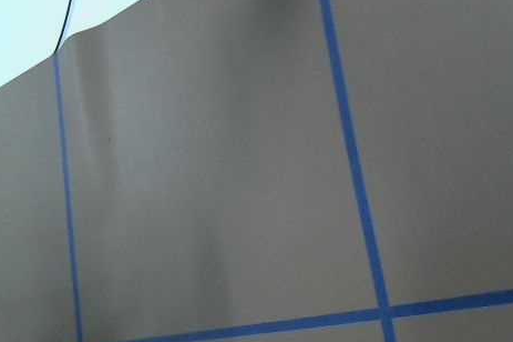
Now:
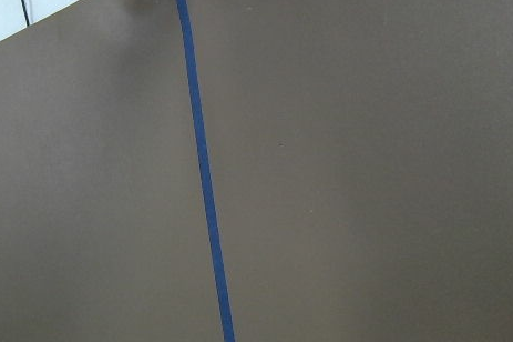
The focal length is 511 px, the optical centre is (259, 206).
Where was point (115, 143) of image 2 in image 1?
[248, 95]
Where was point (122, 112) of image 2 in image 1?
[253, 65]
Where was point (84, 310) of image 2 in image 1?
[226, 252]
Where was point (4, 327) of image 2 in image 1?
[148, 272]
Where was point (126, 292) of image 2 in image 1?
[268, 233]
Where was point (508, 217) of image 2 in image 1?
out of view
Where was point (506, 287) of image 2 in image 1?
out of view
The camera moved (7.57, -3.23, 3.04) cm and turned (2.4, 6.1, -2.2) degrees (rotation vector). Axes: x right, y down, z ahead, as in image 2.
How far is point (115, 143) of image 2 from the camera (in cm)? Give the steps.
In image 1: (248, 95)
Lens distortion: small
Without the rotation = (248, 95) rotated by (-2.4, -6.1, 2.2) degrees = (197, 115)
Parallax in x = 197 - 115 = 82 px
Pixels from centre = 197 - 259 = -62 px
Depth = (focal length * move right - pixels from centre * move ahead) / parallax = (511 * 7.57 - (-62) * 3.04) / 82 = (3868.27 - (-188.48)) / 82 = 4056.75 / 82 = 49.5 cm
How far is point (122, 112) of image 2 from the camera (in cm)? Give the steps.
In image 1: (253, 65)
Lens distortion: small
Without the rotation = (253, 65) rotated by (-2.4, -6.1, 2.2) degrees = (204, 86)
Parallax in x = 204 - 122 = 82 px
Pixels from centre = 204 - 259 = -55 px
Depth = (focal length * move right - pixels from centre * move ahead) / parallax = (511 * 7.57 - (-55) * 3.04) / 82 = (3868.27 - (-167.2)) / 82 = 4035.47 / 82 = 49.2 cm
